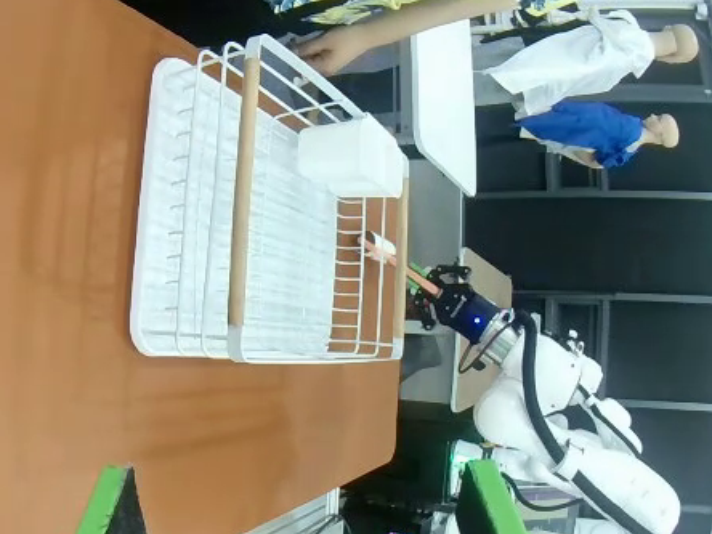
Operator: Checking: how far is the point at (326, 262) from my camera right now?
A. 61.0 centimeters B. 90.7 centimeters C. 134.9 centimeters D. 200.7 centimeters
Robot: B
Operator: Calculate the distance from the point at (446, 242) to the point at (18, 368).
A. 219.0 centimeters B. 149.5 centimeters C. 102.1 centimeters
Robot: A
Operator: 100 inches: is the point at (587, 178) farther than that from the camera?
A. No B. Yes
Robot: B
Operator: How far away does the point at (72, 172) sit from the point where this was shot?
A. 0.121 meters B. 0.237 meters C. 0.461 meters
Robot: C
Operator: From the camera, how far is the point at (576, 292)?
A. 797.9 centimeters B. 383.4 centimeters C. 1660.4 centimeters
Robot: B
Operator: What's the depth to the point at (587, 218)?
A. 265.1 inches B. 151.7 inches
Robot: B
